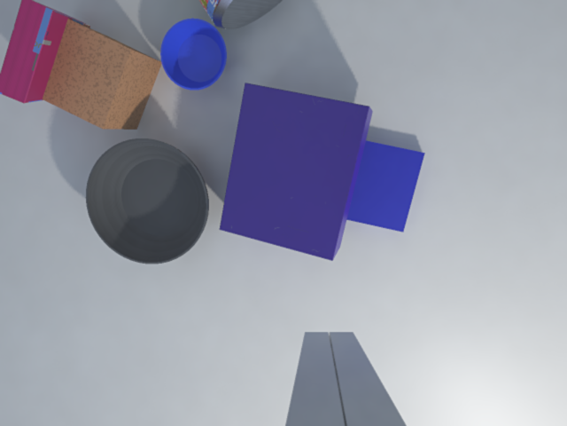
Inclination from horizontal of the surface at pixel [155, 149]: 51°
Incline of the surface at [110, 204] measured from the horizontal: 48°
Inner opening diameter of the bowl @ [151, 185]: 96 millimetres
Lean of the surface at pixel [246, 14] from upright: 0°
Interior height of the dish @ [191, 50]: 15 millimetres
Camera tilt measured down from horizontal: 78°
